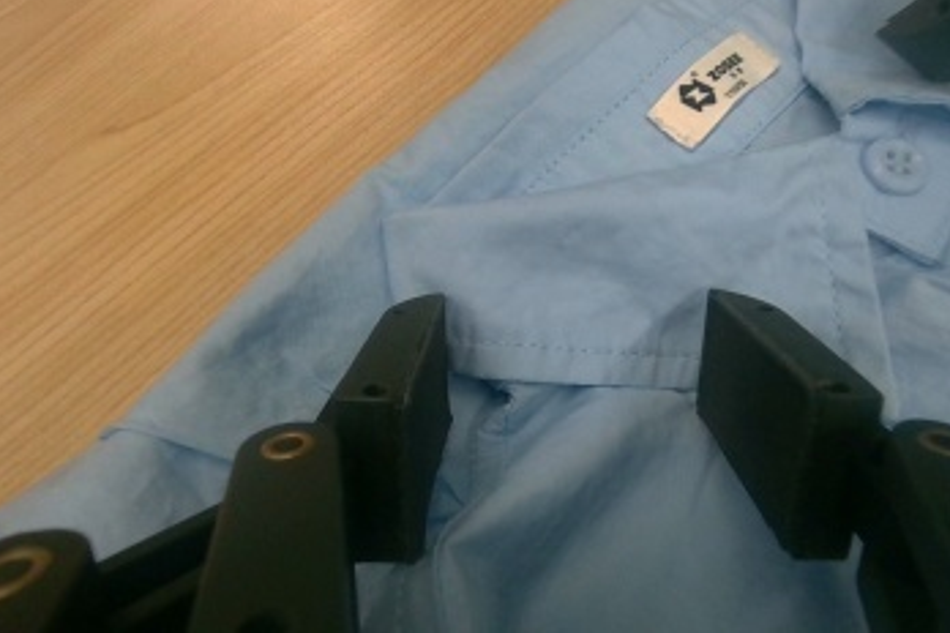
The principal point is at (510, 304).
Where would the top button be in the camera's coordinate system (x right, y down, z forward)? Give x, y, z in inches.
(2.8, -1.1, 4.3)

